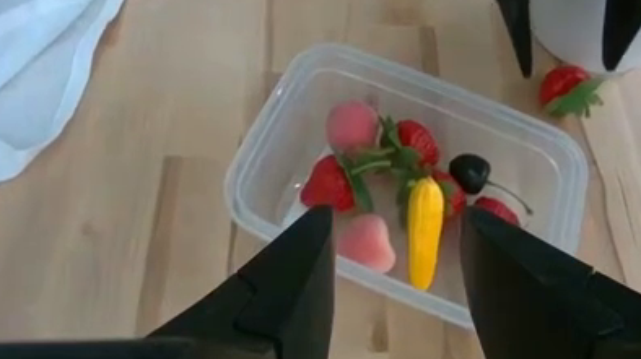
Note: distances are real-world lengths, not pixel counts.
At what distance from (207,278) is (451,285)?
135mm

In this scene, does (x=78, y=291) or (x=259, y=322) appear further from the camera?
(x=78, y=291)

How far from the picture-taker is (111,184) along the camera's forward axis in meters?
0.317

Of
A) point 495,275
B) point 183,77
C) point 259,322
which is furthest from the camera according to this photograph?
point 183,77

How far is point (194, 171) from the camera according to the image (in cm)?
32.3

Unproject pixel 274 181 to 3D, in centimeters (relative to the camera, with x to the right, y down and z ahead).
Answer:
(-2.5, 0.0, 30.0)

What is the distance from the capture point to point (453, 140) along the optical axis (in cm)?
31.5

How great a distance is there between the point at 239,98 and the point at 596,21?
0.807 feet

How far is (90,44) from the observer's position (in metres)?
0.351

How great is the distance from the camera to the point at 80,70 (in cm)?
34.3

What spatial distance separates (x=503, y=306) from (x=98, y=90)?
1.042 feet

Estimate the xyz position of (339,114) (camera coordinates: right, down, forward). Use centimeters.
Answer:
(1.2, -3.9, 31.5)

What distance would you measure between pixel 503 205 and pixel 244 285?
25.7 centimetres

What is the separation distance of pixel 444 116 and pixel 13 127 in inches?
9.99

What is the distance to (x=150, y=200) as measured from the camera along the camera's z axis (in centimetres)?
31.4

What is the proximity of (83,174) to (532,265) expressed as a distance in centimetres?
29.4

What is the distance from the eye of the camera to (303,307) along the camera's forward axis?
68 millimetres

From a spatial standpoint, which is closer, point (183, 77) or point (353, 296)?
point (353, 296)

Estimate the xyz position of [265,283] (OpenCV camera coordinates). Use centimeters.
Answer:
(-0.7, 1.4, 7.2)

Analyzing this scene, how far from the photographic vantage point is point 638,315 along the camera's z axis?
0.064m

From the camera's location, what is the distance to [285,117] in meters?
0.292

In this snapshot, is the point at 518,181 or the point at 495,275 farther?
the point at 518,181

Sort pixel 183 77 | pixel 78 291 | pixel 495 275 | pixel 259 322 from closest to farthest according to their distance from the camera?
pixel 259 322 < pixel 495 275 < pixel 78 291 < pixel 183 77
